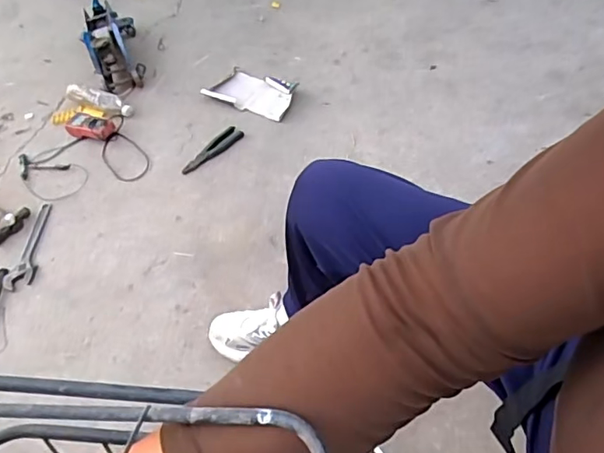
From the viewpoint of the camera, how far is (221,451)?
0.968 feet

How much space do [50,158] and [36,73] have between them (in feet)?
1.141

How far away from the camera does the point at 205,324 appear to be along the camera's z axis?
1058mm

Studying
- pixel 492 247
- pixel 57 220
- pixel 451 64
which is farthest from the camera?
pixel 451 64

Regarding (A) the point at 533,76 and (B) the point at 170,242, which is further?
(A) the point at 533,76

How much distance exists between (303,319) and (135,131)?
1.200 m

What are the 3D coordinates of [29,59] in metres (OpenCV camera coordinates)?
(-0.826, -0.511, 1.569)

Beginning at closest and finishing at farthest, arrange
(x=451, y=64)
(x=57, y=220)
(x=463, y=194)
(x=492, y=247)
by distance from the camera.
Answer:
(x=492, y=247) < (x=463, y=194) < (x=57, y=220) < (x=451, y=64)

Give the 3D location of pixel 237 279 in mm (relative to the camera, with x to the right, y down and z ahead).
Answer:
(-133, 110, 1100)

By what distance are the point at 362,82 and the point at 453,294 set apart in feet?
3.953

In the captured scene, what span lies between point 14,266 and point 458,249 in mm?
1166

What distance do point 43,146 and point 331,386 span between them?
1.356 meters

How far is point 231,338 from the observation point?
0.961 m

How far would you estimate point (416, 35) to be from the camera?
149.1 cm

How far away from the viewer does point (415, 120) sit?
1271mm

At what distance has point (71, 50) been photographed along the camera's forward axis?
1562 millimetres

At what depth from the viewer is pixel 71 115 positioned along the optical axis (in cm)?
140.8

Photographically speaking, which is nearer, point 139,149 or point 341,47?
point 139,149

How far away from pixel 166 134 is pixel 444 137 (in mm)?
726

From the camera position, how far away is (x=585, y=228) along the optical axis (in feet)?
0.672

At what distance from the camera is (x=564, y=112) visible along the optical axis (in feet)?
3.939

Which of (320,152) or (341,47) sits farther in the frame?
(341,47)

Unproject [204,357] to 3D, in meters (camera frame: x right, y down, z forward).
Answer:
(-0.187, 0.253, 1.038)
